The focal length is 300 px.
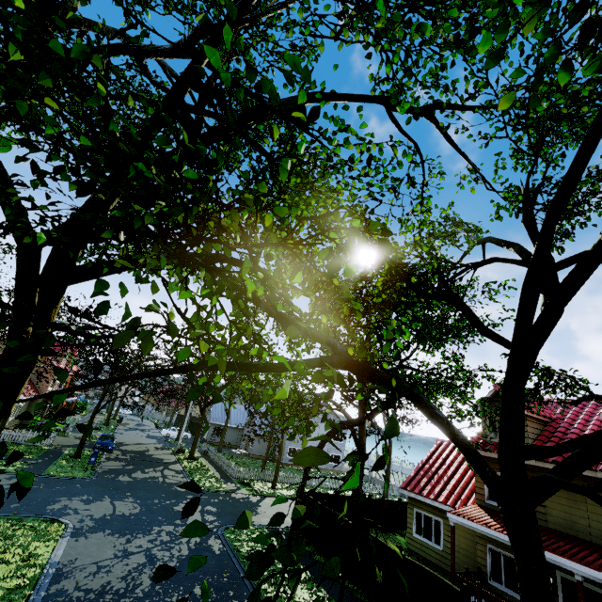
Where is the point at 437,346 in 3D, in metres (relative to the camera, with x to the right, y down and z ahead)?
(4.82, 1.61, 10.60)

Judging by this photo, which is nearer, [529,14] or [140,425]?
[529,14]

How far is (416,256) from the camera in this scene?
867 centimetres

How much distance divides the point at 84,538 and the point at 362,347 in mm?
15913

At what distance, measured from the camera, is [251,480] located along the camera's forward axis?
1137 inches

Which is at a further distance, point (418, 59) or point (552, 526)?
point (552, 526)

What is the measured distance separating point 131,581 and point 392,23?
19.0 metres

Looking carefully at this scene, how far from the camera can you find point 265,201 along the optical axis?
5.36 meters

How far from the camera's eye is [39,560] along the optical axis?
1057 centimetres

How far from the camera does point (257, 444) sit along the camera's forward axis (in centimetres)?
4353

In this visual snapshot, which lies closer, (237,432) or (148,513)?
(148,513)

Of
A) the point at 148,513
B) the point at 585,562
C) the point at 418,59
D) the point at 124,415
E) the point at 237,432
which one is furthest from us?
the point at 124,415

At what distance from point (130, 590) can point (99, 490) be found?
1112 centimetres

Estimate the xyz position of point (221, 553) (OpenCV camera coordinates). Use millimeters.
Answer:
(-3637, 11557, 13773)

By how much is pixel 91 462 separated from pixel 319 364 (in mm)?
26546

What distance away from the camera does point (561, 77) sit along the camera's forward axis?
7.75 ft

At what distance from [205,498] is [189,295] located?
23954 mm

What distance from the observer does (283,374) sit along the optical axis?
17.3 ft

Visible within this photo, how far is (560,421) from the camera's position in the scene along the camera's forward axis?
564 inches

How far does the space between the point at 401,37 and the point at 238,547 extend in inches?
762

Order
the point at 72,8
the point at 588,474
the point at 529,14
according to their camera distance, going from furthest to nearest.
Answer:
the point at 72,8, the point at 588,474, the point at 529,14

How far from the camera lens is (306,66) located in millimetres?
2174

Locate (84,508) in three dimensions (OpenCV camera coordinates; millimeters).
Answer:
(-11227, 10740, 15586)
